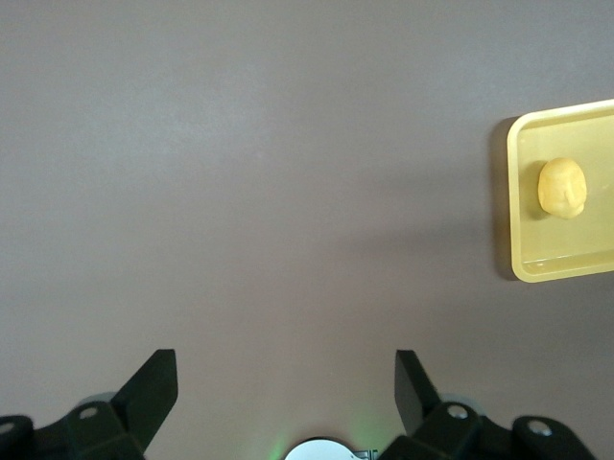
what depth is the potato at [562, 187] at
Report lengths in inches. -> 20.5 inches.
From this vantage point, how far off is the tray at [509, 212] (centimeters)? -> 56.8 centimeters.
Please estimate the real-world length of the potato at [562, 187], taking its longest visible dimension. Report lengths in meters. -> 0.085 meters.
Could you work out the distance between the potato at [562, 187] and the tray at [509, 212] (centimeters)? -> 7.6 centimeters.
